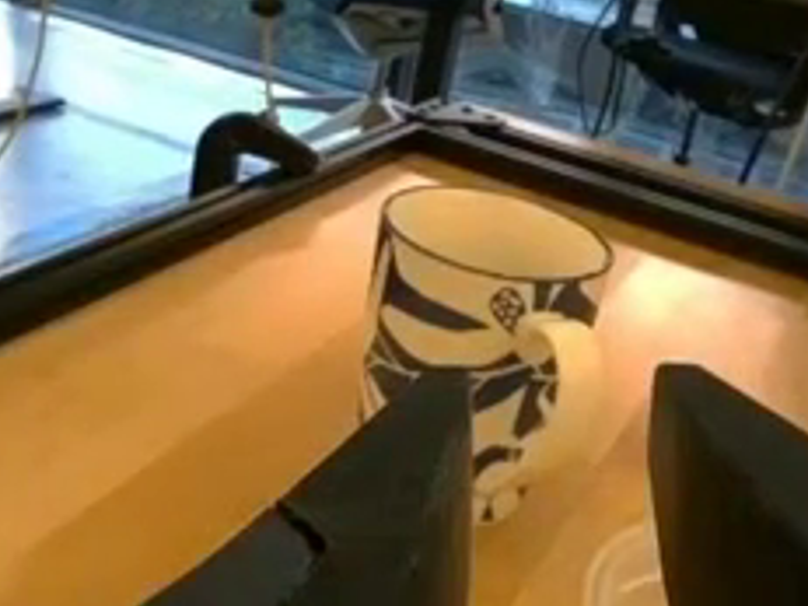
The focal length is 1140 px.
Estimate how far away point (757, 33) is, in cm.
105.2
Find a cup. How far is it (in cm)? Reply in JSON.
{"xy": [494, 267], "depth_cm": 40.4}
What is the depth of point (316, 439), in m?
0.456
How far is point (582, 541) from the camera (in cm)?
42.7
